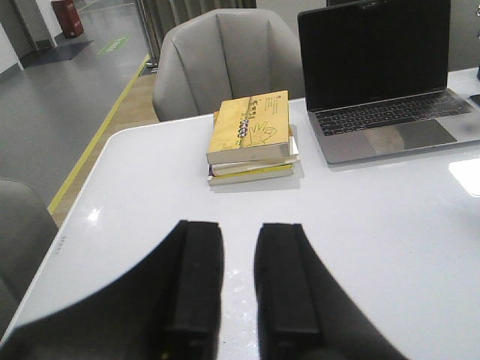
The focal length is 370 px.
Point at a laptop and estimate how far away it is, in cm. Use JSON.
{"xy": [379, 97], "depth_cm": 80.2}
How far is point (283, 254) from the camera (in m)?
0.10
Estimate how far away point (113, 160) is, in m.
0.81
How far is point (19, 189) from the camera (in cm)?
75.1
